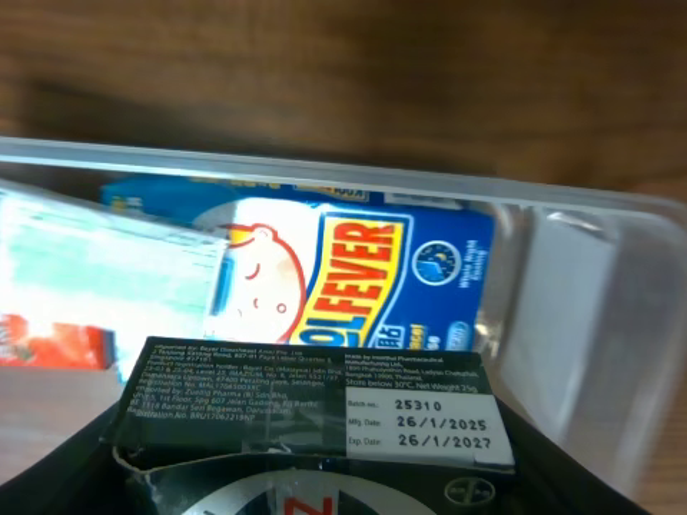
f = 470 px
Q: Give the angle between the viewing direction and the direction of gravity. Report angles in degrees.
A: 18°.
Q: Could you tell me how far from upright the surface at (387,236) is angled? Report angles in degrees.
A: 88°.
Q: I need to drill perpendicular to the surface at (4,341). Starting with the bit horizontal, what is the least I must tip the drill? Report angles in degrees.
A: 87°.
